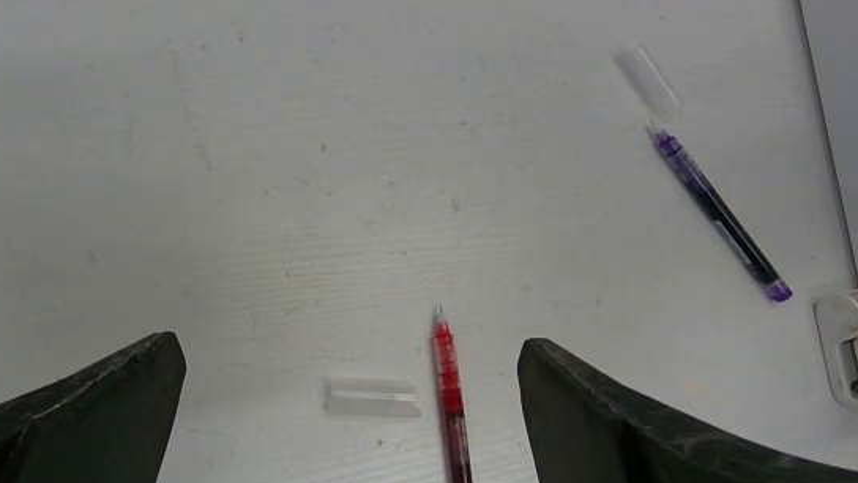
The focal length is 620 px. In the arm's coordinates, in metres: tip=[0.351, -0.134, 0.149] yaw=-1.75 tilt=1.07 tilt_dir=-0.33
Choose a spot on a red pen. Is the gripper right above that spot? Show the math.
Red pen: pixel (456, 444)
Going straight down, the gripper lands at: (281, 365)
Error right in the image ~ 0.081 m
Error up in the image ~ -0.035 m
Image right, in the arm's axes = (cos(yaw), sin(yaw)) = (cos(-1.75), sin(-1.75)) = (-0.178, -0.984)
Image up, in the arm's axes = (-sin(yaw), cos(yaw)) = (0.984, -0.178)
Move = error right * image right + error up * image up = 0.081 * (-0.178, -0.984) + (-0.035) * (0.984, -0.178) = (-0.049, -0.073) m
Goal = tip + move = (0.351, -0.134) + (-0.049, -0.073) = (0.302, -0.207) m
Length of the move = sqrt((-0.049)**2 + (-0.073)**2) = 0.088 m
Lined up (within 0.02 m)? 0.088 >= 0.02, so no
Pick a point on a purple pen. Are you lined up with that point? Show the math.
Purple pen: pixel (699, 187)
Going straight down, the gripper lands at: (281, 365)
Error right in the image ~ 0.220 m
Error up in the image ~ 0.096 m
Image right, in the arm's axes = (cos(yaw), sin(yaw)) = (cos(-1.75), sin(-1.75)) = (-0.178, -0.984)
Image up, in the arm's axes = (-sin(yaw), cos(yaw)) = (0.984, -0.178)
Move = error right * image right + error up * image up = 0.220 * (-0.178, -0.984) + 0.096 * (0.984, -0.178) = (0.055, -0.234) m
Goal = tip + move = (0.351, -0.134) + (0.055, -0.234) = (0.406, -0.368) m
Length of the move = sqrt(0.055**2 + (-0.234)**2) = 0.240 m
Lined up (within 0.02 m)? 0.240 >= 0.02, so no
